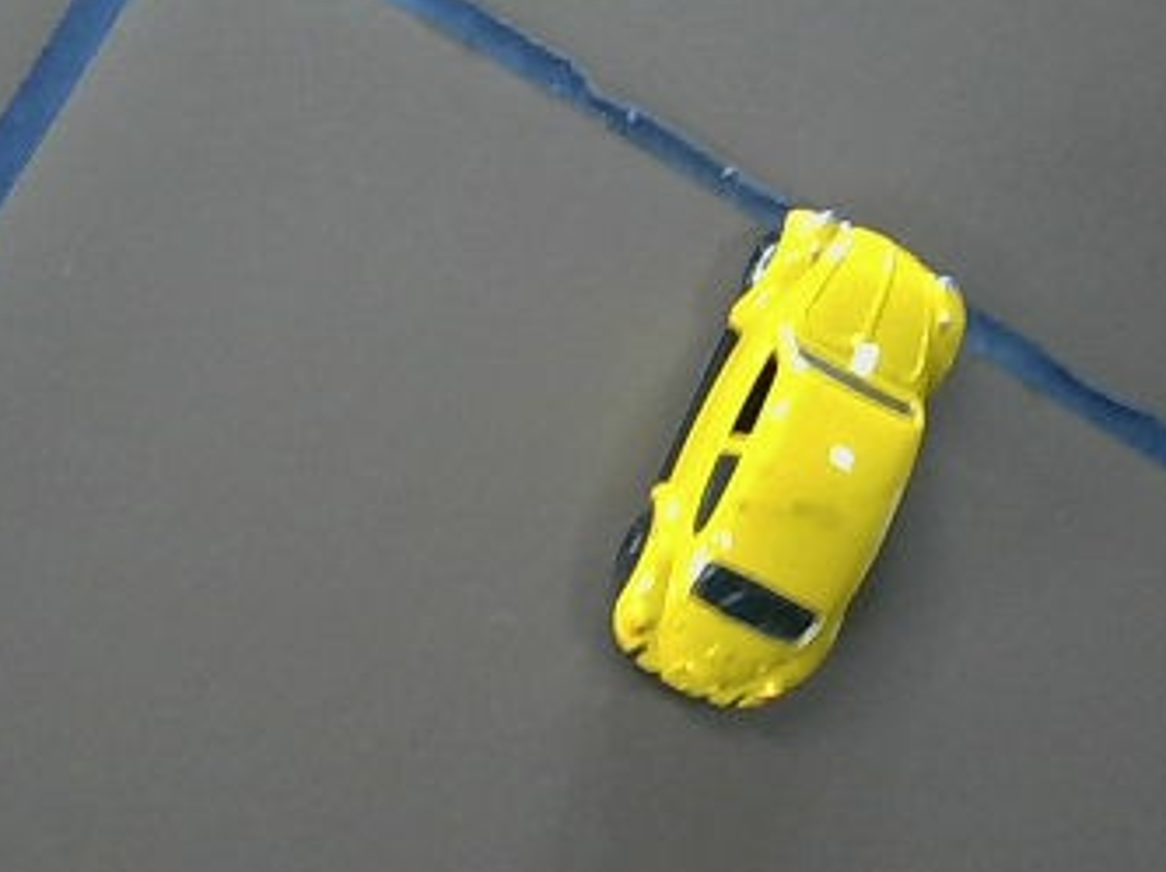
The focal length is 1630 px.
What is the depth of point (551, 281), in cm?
36.3
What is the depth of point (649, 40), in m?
0.375
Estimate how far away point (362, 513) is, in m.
0.347
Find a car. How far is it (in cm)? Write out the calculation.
Location: (754, 541)
Edges: (681, 692), (893, 242)
Apparent span = sqrt((893 - 681)**2 + (692 - 242)**2) = 497 px
Physical span ~ 10.7 cm
Depth = focal length * physical span / apparent span = 1630 * 10.7 / 497 = 35.1 cm
